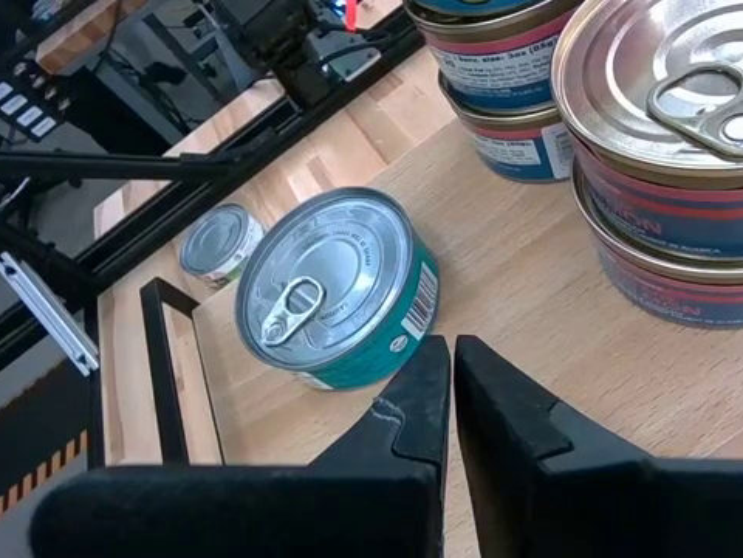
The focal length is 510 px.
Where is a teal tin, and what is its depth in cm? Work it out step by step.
Position in the image: (336, 310)
Edges: (270, 363), (410, 223)
Apparent size = √((410 − 270)² + (363 − 223)²) = 198 px
Real size ≈ 8.0 cm
Distance from the camera = focal length × real size / apparent size = 510 × 8.0 / 198 = 20.6 cm
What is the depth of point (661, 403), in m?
0.163
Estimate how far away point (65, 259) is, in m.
0.582
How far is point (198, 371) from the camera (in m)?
0.246
